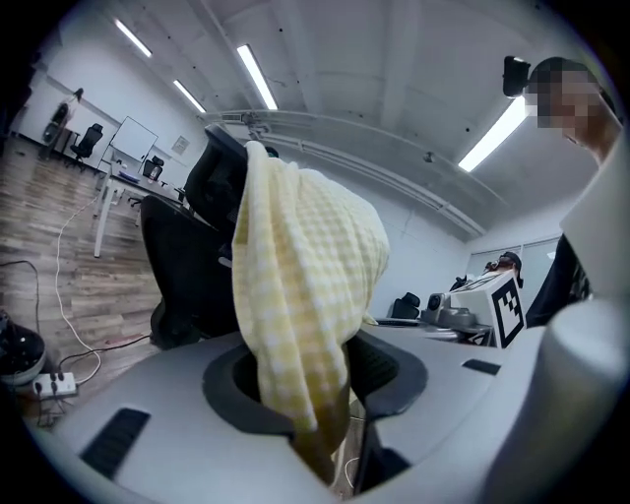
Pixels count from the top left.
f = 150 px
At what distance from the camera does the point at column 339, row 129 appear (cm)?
That's 254.9 cm.

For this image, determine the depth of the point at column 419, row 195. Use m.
Maybe 2.131 m.

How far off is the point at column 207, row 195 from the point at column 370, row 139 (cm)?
Estimated: 332.5 cm.

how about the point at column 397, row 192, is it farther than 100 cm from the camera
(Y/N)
Y

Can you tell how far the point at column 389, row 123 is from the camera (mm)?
About 2082 mm.

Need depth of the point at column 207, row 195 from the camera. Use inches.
Depth: 7.6 in.

